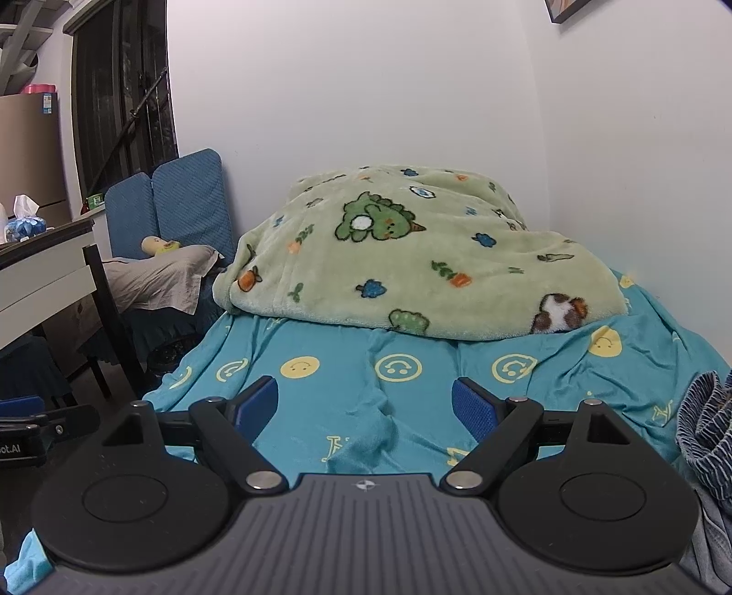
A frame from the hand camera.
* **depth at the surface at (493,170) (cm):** 109
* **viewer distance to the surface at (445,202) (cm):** 80
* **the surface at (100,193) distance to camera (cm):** 133
